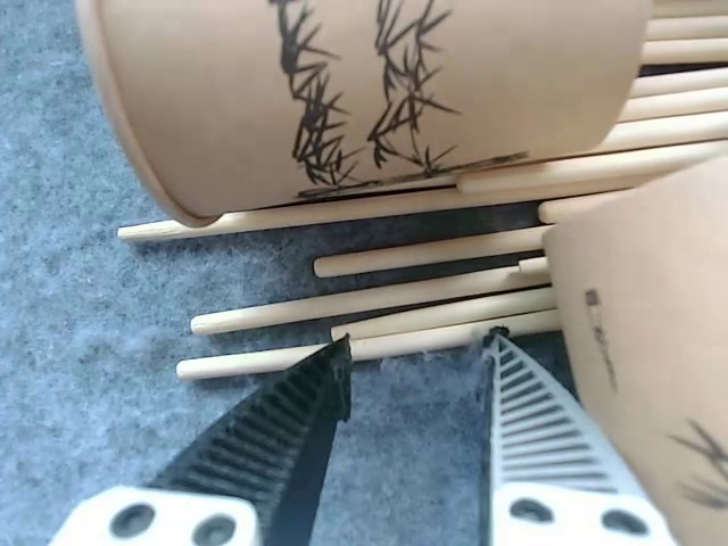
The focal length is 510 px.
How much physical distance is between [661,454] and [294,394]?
0.067 meters

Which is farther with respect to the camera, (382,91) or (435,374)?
(435,374)

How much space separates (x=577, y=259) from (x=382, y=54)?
4.7 cm

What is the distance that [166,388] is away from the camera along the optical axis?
150mm

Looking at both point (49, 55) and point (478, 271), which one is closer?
point (478, 271)

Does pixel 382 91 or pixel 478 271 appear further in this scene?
pixel 478 271

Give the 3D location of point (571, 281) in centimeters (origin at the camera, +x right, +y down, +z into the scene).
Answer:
(3.6, 0.2, 8.9)

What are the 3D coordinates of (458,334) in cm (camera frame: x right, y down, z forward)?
(2.5, 1.6, 13.2)

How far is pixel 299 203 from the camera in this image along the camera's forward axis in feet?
0.464

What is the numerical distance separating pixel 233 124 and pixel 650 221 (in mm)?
66

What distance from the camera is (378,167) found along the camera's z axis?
0.321 feet

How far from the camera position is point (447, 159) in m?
0.099

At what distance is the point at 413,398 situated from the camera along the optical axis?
13.7cm

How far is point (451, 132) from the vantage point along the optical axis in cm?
9.3

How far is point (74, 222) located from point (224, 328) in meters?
0.063

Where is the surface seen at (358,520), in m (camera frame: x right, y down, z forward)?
(-0.001, 0.066, 0.136)

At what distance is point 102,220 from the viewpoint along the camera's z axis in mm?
159

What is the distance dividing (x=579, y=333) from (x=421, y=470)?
6.6 centimetres

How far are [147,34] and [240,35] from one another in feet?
0.044

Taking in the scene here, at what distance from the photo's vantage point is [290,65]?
0.268 feet

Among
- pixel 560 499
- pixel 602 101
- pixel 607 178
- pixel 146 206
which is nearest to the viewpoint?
pixel 560 499

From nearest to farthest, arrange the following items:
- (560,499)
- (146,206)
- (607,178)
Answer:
(560,499), (607,178), (146,206)

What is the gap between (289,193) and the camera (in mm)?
103
